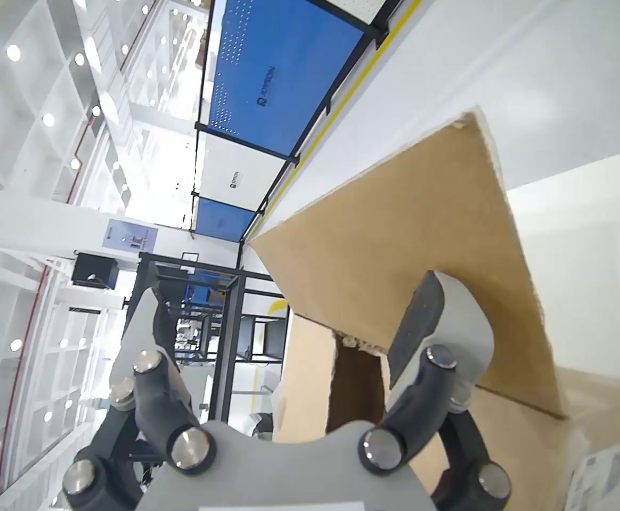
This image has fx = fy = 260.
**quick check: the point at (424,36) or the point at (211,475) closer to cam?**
The point at (211,475) is the nearer one.

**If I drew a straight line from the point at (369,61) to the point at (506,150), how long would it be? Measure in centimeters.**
About 154.4 centimeters, straight-line.

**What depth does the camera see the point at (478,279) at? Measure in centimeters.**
Looks like 9.2 centimeters.

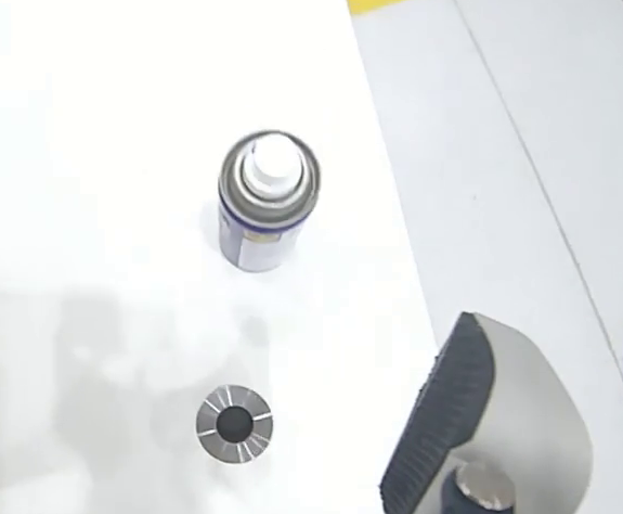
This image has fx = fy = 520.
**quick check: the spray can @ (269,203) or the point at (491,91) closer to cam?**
The spray can @ (269,203) is the nearer one.

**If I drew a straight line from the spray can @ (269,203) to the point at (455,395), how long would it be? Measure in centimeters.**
About 14.2 centimeters, straight-line.

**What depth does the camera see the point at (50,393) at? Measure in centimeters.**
Looks like 27.6 centimeters.

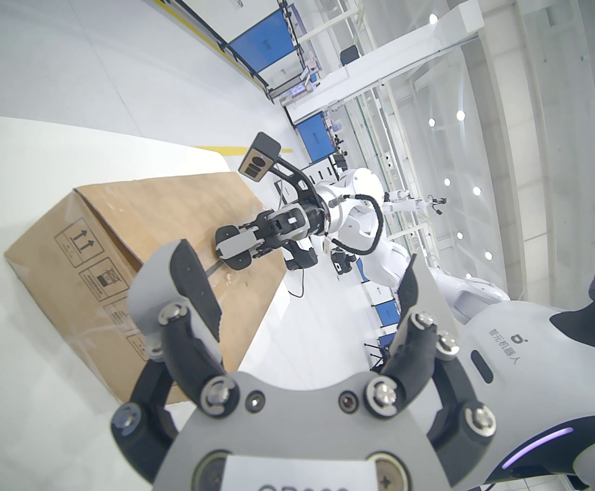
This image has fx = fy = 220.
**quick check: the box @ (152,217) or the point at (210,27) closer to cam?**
The box @ (152,217) is the nearer one.

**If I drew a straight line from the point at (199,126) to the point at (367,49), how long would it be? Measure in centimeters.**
About 523.1 centimeters, straight-line.

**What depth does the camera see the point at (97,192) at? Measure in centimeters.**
Looks like 18.0 centimeters.

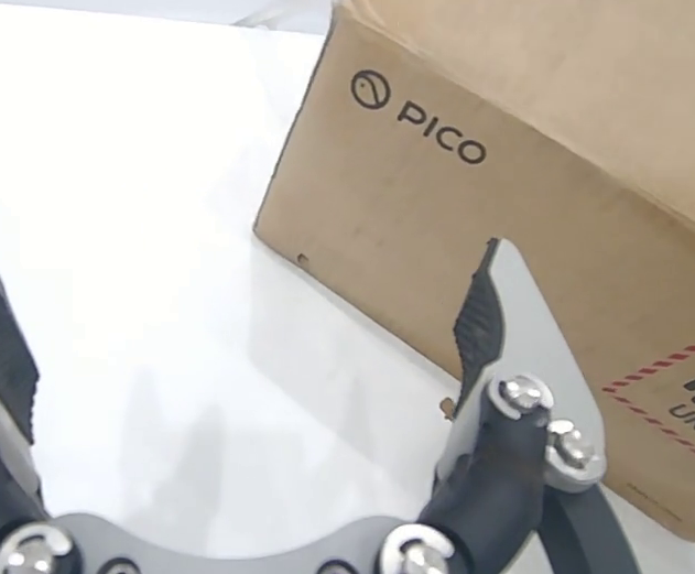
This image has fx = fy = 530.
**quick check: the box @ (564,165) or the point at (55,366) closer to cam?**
The box @ (564,165) is the nearer one.

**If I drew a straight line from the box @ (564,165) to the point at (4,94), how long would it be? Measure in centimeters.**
About 34.5 centimeters, straight-line.

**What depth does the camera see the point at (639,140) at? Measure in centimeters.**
Looks like 20.8 centimeters.

